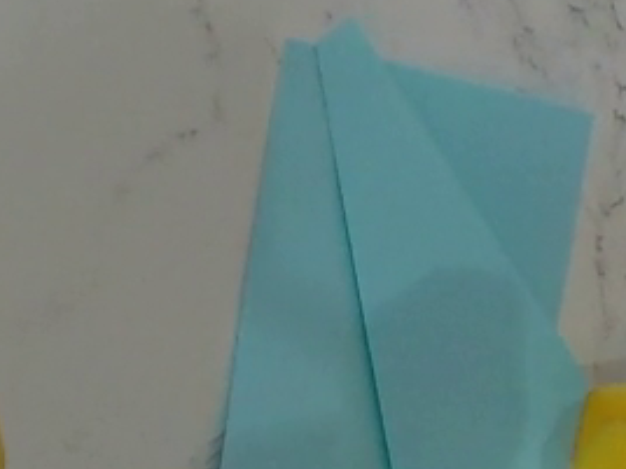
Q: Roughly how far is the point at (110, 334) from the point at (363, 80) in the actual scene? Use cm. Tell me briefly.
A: It comes to 6.6 cm.
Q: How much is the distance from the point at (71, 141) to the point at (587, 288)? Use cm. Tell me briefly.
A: About 14.9 cm apart.
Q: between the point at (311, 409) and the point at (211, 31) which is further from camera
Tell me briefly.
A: The point at (311, 409), by depth.
